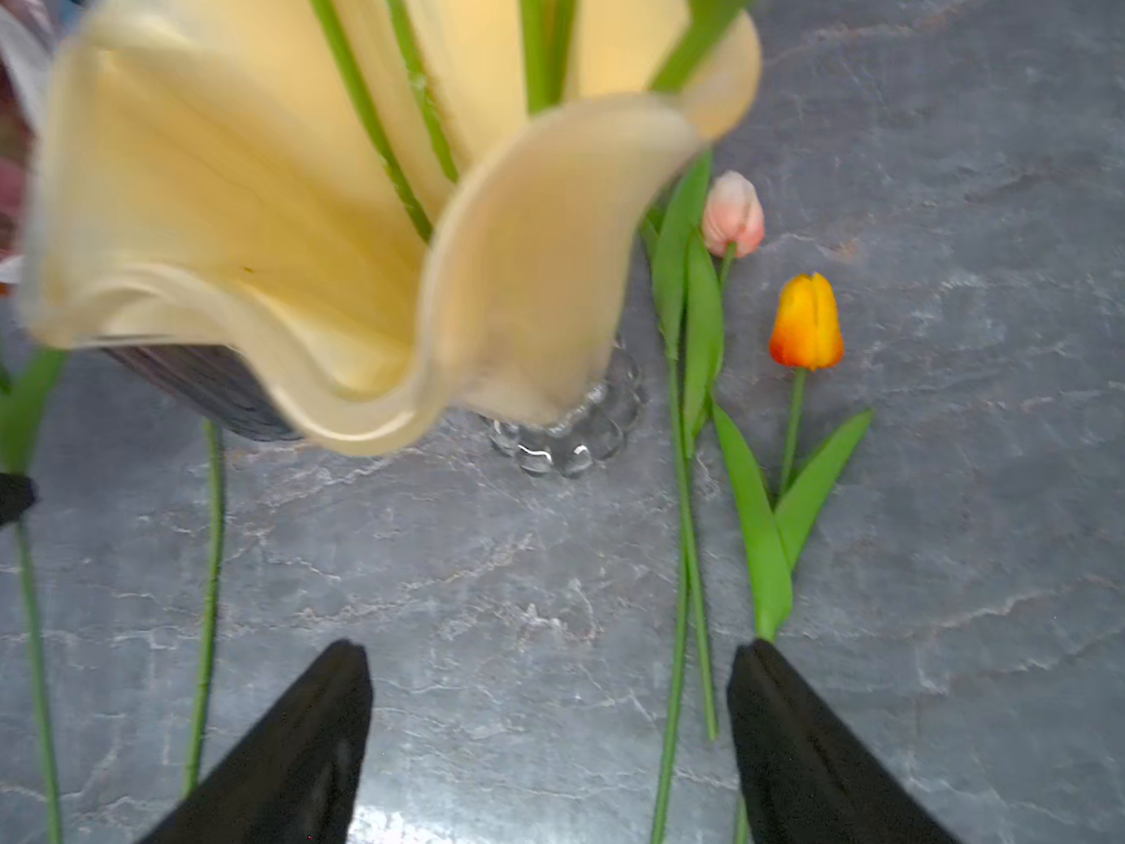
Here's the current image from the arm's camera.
**Question:** If air were blown at the orange tulip at pixel <805, 320> from the photo's middle outward, which way would the orange tulip at pixel <805, 320> be pushed, right or left?
A: left B: right
**Answer:** B: right

**Question:** To centre the pink tulip at pixel <733, 215> in a zoomed-in view, which direction should the view window pan, right or left?
A: left B: right
**Answer:** B: right

